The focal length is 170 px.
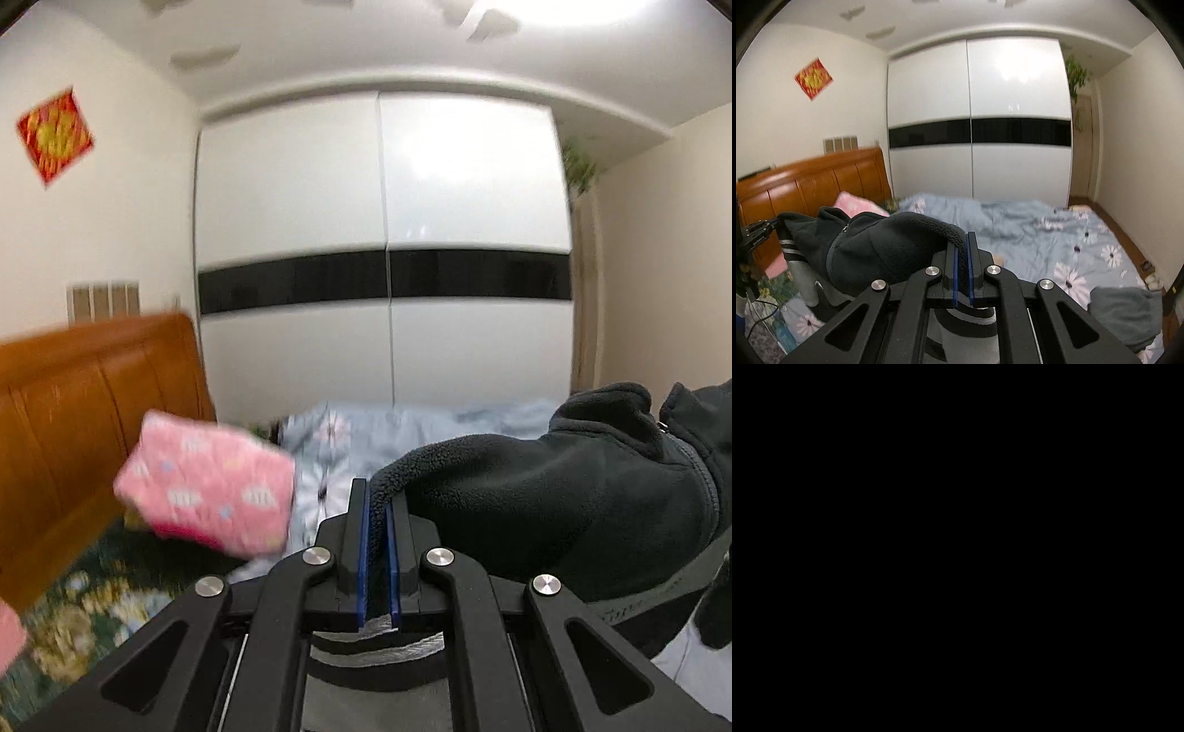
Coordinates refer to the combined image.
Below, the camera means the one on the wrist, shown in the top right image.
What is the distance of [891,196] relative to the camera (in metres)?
1.77

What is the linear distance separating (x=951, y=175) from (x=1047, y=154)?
1.02 metres

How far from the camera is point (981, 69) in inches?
55.72

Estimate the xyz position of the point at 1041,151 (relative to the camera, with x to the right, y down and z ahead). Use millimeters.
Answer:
(773, -381, 1460)

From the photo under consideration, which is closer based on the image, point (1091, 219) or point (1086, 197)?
point (1091, 219)

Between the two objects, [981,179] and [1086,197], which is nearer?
[981,179]

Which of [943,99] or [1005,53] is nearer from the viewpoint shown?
[1005,53]

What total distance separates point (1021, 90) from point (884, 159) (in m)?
1.63

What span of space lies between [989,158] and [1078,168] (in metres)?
2.05

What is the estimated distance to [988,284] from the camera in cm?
7.4

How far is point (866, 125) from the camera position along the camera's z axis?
1.55 m

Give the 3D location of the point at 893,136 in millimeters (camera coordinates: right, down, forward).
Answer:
(-846, -714, 2017)

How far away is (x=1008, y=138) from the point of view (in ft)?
5.08

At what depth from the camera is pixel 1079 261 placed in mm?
634

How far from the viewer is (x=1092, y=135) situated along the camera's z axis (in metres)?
2.27

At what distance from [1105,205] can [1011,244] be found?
9.086 ft

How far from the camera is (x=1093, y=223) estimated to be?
2.972 feet
